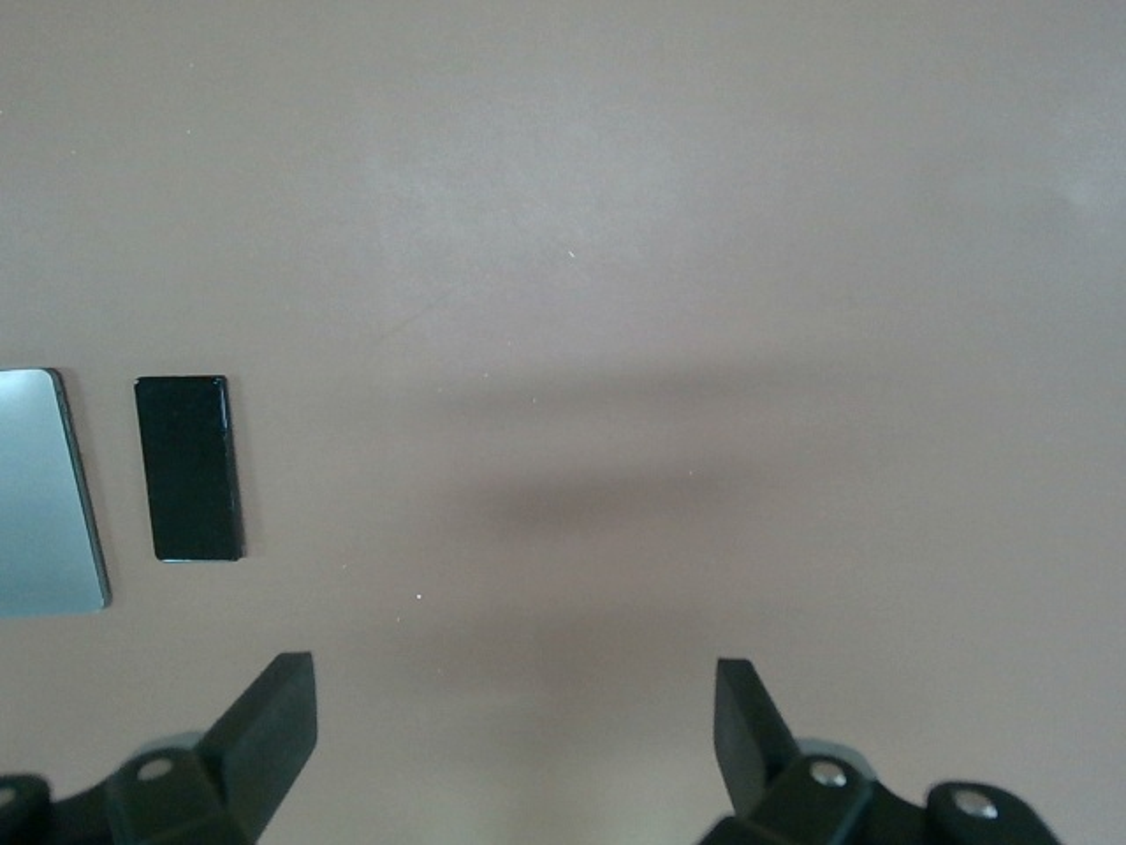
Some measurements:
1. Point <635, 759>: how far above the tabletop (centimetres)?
0.0 cm.
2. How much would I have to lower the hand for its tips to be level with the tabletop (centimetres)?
39.9 cm.
